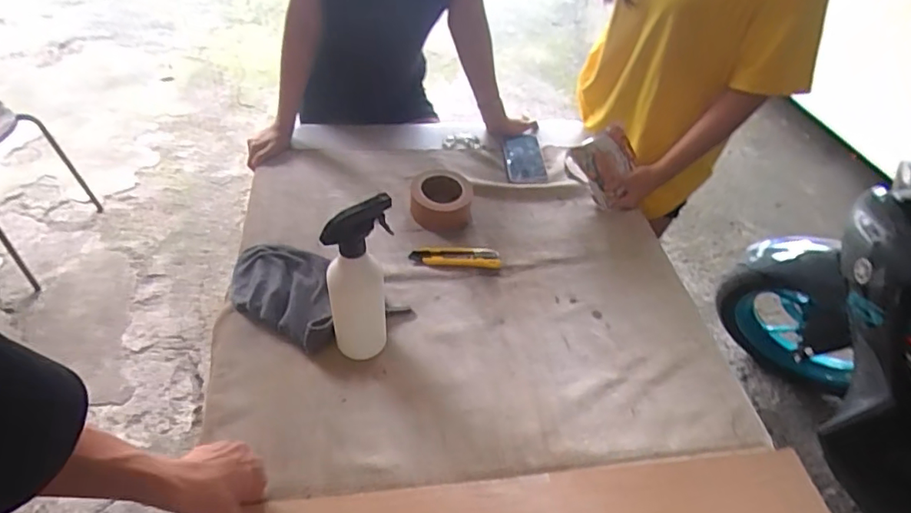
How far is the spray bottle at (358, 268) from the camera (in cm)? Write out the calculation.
Opposite edges: (356, 203), (361, 360)
True size across the view ≈ 19.5 cm
Size in the image = √((361 - 356)² + (360 - 203)²) = 157 px
Focal length ≈ 540 px
Depth = focal length × true size / size in the image = 540 × 19.5 / 157 = 67.1 cm
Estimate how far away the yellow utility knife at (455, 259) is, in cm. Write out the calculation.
Opposite edges: (409, 254), (500, 259)
True size across the view ≈ 14.8 cm
Size in the image = √((500 - 409)² + (259 - 254)²) = 91 px
Depth = focal length × true size / size in the image = 540 × 14.8 / 91 = 87.8 cm
